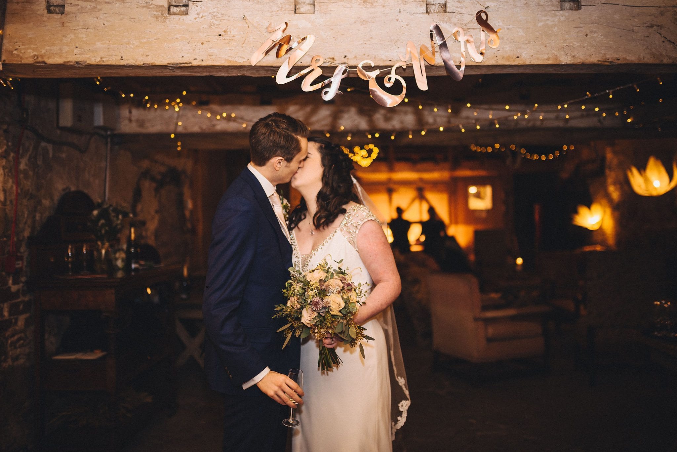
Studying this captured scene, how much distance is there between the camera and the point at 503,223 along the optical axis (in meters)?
11.1

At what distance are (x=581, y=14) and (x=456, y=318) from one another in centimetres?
287

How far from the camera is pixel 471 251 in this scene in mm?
10984

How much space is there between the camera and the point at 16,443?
2852 millimetres

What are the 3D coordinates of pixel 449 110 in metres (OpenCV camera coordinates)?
(1.10, -1.14, 4.43)

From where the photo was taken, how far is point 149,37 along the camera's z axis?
223cm

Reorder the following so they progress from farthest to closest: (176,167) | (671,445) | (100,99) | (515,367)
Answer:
1. (176,167)
2. (515,367)
3. (100,99)
4. (671,445)

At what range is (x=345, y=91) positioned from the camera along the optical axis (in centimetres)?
450

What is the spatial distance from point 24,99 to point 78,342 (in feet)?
5.52

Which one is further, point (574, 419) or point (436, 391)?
point (436, 391)

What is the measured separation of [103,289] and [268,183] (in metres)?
1.60

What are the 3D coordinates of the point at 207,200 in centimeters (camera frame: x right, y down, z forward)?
(-235, -45, 801)

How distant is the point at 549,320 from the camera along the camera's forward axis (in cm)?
595

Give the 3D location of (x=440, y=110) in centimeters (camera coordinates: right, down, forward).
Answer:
(102, -115, 446)

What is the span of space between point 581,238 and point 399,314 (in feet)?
12.9

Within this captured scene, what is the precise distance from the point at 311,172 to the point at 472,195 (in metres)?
9.47

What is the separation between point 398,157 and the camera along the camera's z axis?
10641mm

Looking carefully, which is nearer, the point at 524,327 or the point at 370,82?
the point at 370,82

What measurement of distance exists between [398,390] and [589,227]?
6.71 meters

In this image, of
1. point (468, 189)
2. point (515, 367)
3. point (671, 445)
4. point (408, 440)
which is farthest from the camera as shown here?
point (468, 189)

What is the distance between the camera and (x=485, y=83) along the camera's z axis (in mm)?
4773

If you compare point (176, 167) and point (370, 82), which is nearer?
point (370, 82)

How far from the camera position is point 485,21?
2123 millimetres
